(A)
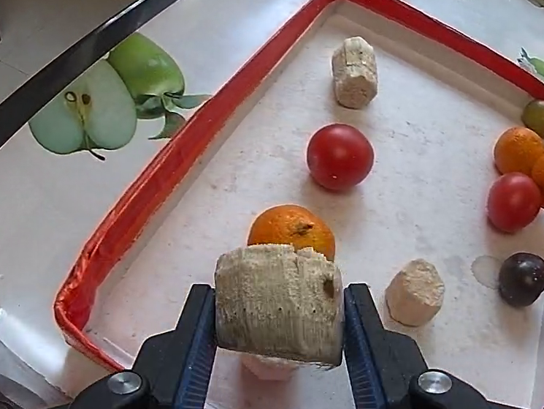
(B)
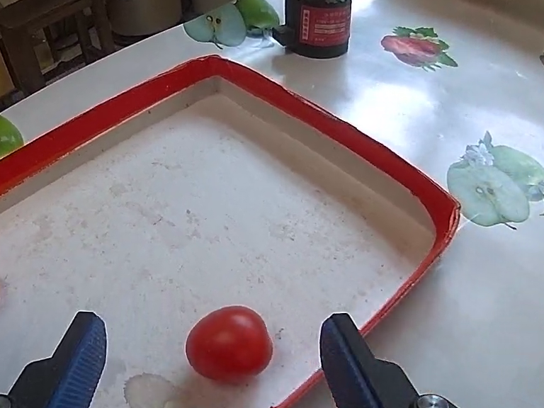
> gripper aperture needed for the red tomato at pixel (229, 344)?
3.4 centimeters
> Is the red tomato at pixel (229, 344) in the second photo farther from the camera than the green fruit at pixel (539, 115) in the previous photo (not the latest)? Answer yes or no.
no
